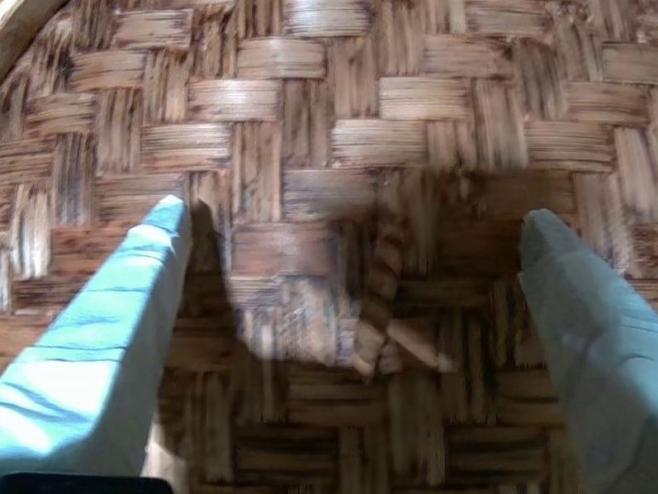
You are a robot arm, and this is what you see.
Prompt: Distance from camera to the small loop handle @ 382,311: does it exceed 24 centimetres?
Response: No

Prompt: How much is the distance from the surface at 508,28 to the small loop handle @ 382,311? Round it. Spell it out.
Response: Nine centimetres

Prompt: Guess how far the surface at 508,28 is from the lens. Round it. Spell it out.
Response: Fifteen centimetres

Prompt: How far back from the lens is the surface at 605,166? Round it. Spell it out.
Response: Fourteen centimetres

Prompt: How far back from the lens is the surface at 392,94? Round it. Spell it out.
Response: Fourteen centimetres

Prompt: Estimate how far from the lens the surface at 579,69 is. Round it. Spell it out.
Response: Fifteen centimetres

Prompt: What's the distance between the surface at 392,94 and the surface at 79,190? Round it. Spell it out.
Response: Nine centimetres

